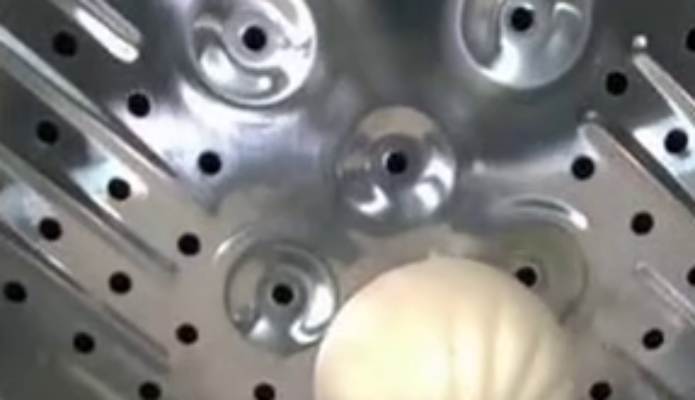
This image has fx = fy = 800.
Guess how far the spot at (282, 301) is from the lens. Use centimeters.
Roughly 24.2 centimeters.
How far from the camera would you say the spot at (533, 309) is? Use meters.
The depth is 0.240 meters.
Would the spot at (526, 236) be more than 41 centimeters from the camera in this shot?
no
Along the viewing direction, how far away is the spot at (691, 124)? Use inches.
It's roughly 8.7 inches from the lens.
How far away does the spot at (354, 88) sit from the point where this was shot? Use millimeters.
Roughly 224 millimeters.
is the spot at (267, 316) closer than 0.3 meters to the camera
yes
